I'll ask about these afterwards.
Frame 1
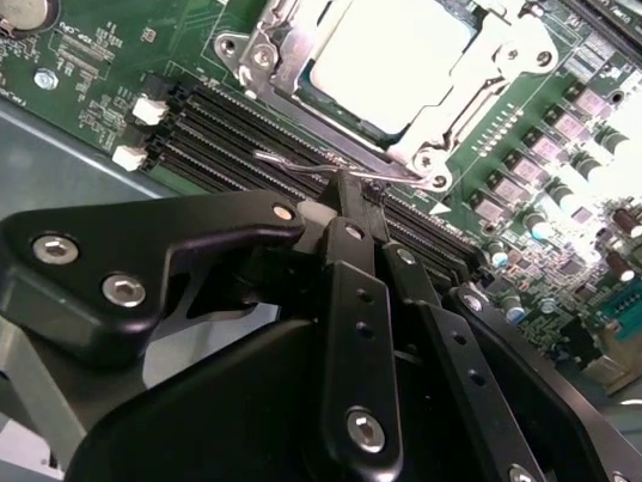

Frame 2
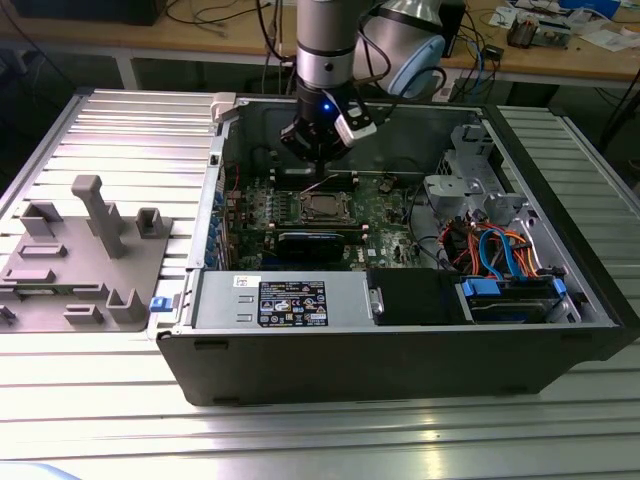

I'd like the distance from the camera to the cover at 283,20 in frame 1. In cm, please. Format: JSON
{"result_cm": 15.2}
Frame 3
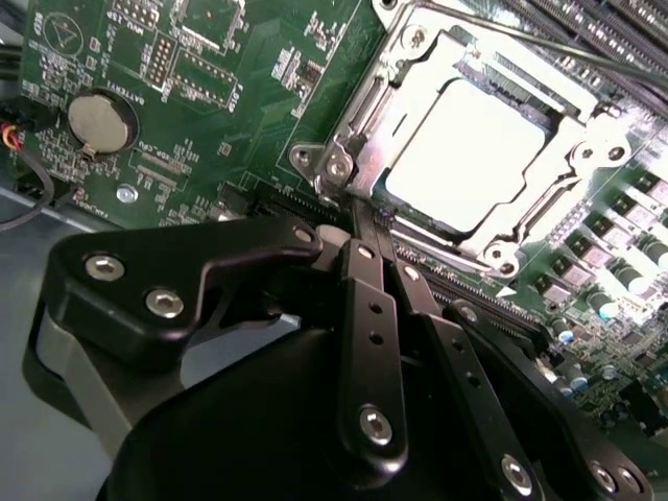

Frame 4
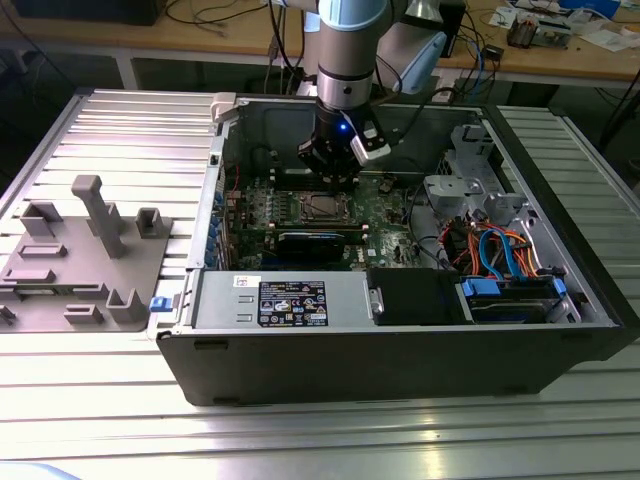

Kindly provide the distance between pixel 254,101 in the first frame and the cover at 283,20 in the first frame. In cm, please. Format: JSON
{"result_cm": 3.1}
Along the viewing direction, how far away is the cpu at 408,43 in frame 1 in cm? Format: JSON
{"result_cm": 15.3}
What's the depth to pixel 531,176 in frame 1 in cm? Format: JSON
{"result_cm": 17.8}
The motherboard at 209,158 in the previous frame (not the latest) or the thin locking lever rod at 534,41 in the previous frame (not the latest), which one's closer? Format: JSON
{"result": "thin locking lever rod"}
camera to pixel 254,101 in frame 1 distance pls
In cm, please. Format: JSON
{"result_cm": 17.1}
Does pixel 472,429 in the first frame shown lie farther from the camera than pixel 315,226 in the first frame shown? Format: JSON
{"result": false}
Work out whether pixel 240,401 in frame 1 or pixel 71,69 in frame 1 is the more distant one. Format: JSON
{"result": "pixel 71,69 in frame 1"}
